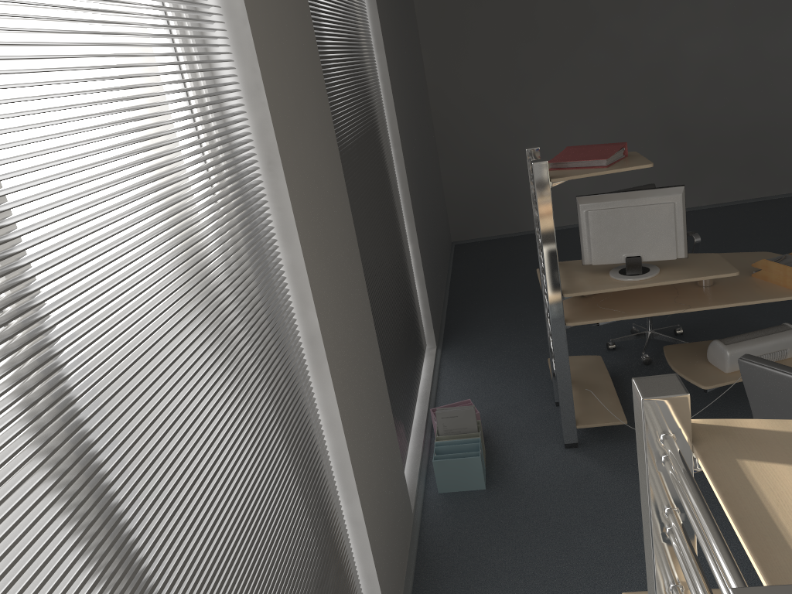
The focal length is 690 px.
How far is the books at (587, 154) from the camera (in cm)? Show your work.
Endpoints: (550, 160), (627, 153)
Actual size ≈ 39.0 cm
Size in the image = √((627 - 550)² + (160 - 153)²) = 77 px
Depth = focal length × actual size / size in the image = 690 × 39.0 / 77 = 349.5 cm
